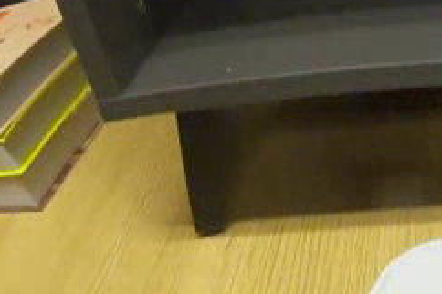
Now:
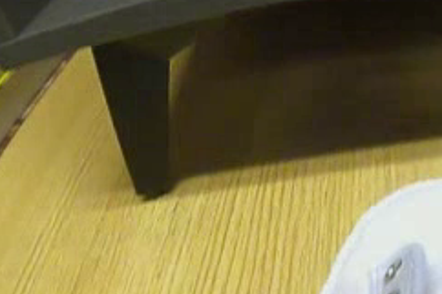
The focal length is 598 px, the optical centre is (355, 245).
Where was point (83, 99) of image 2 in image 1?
[140, 138]
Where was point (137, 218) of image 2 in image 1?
[195, 250]
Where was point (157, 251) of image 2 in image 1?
[212, 279]
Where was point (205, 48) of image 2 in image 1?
[255, 103]
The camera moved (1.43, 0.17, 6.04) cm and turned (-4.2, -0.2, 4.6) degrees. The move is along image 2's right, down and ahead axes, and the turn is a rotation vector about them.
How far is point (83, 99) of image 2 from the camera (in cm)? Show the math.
Same point in image 1: (140, 138)
Lens distortion: too large to triangulate
Depth by eye ~ 36.1 cm
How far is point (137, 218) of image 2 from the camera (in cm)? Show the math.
Same point in image 1: (195, 250)
Lens distortion: too large to triangulate
Depth by eye ~ 27.2 cm
